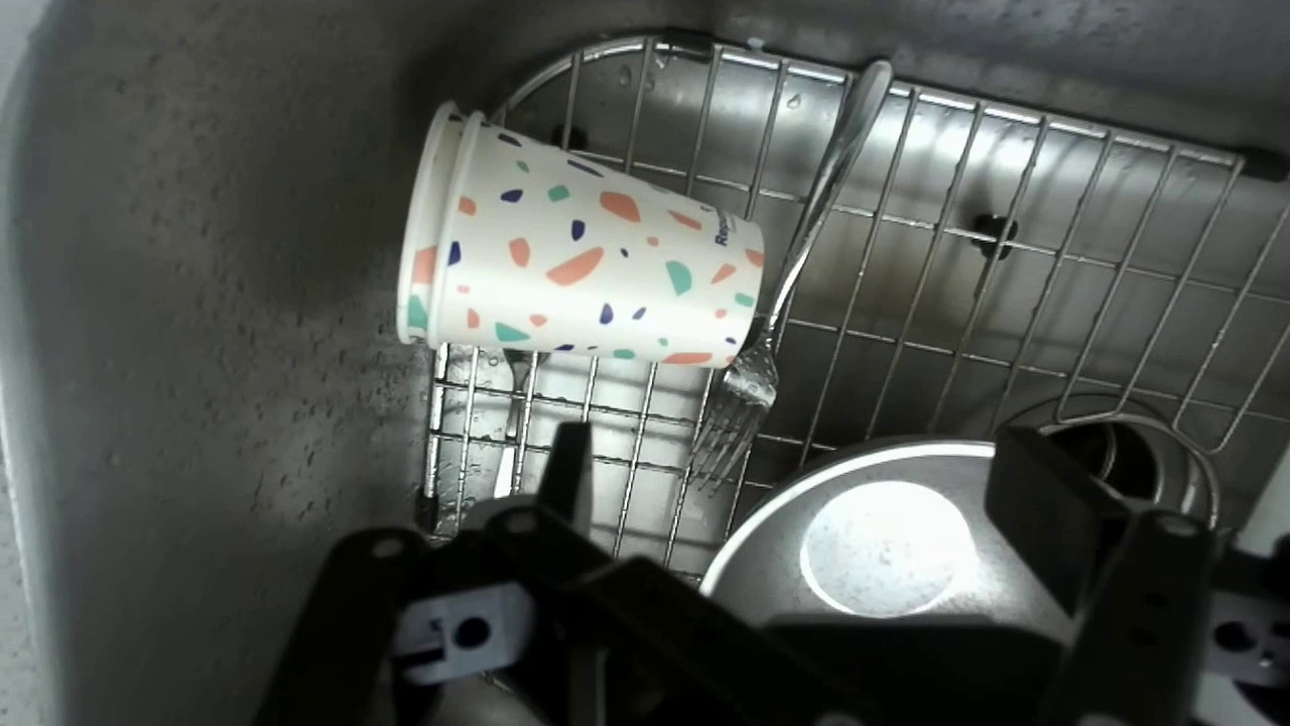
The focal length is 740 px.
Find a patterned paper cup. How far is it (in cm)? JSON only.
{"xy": [598, 268], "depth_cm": 24.7}
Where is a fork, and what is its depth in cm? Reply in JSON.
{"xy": [750, 381], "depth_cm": 34.1}
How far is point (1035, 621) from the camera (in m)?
0.35
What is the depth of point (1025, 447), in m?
0.14
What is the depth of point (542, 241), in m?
0.24
